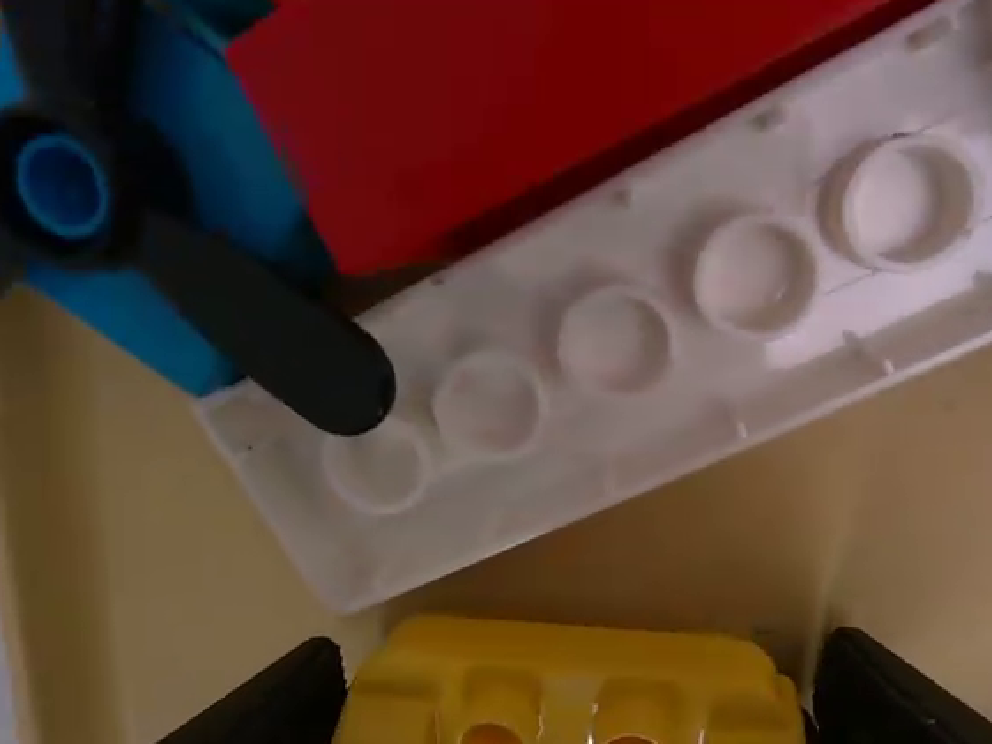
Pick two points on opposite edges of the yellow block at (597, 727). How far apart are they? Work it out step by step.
Physical span ~ 5.3 cm
Endpoints: (338, 727), (801, 727)
Span in pixels = 801 - 338 = 463 px
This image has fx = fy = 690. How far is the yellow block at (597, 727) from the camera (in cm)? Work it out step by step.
Depth = focal length * physical span / span in pixels = 690 * 5.3 / 463 = 7.9 cm
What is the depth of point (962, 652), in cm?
9.5
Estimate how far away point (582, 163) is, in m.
0.054
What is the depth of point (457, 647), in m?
0.086
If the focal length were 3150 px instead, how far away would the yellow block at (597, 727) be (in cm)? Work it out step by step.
Depth = focal length * physical span / span in pixels = 3150 * 5.3 / 463 = 36.1 cm
